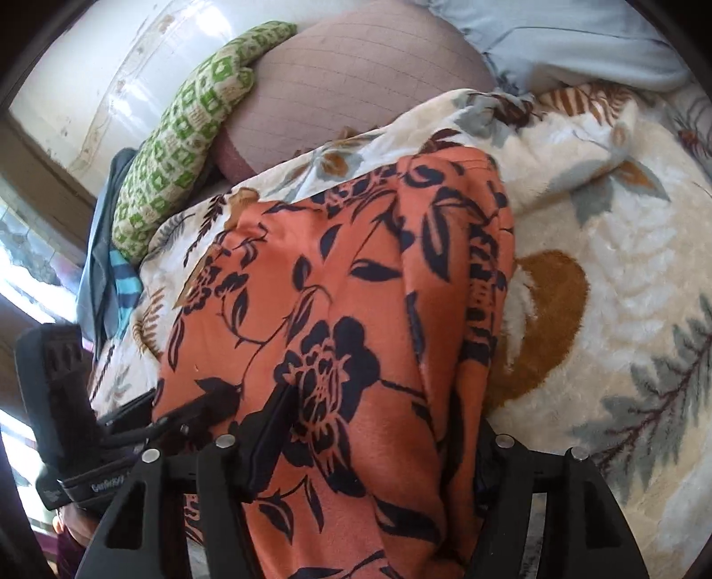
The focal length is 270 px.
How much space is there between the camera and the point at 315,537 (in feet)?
0.265

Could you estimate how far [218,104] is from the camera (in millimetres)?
298

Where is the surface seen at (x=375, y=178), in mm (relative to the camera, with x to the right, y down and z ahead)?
(8, -81, 149)

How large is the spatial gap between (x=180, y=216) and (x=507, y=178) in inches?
20.55

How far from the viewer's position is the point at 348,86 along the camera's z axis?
0.299m

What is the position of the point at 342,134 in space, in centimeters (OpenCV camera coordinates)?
(-2.6, -25.3, 32.6)

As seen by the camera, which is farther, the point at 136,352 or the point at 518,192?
the point at 136,352

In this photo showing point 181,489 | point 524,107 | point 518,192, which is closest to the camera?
point 181,489

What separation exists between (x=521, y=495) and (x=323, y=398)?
0.242 ft

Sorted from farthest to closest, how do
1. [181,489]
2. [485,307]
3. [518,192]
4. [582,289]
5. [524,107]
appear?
[524,107] → [518,192] → [582,289] → [485,307] → [181,489]

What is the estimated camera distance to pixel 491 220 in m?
0.116

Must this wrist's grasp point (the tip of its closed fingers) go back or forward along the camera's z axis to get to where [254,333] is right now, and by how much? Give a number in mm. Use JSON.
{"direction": "forward", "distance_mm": 21}

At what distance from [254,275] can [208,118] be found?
1.240 feet

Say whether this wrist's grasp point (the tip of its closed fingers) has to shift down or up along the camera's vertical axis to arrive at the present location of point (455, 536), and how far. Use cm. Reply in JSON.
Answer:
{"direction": "down", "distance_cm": 3.7}

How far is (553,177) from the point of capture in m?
0.128

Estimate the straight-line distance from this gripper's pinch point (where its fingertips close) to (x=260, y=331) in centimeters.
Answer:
6.7

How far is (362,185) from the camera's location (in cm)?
15.2

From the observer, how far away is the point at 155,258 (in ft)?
1.528

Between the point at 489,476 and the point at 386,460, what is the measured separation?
0.106 ft

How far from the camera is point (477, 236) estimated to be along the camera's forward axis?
0.105 m

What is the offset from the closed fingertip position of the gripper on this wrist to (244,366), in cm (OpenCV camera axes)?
(-6.7, -0.7, 1.4)

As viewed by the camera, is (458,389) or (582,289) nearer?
(458,389)

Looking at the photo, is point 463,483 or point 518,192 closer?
point 463,483

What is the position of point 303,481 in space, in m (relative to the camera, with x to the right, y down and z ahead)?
(-0.024, 0.070, 0.097)

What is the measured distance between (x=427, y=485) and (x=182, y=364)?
0.168 meters

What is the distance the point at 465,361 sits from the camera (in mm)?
86

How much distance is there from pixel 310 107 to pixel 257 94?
0.339 feet
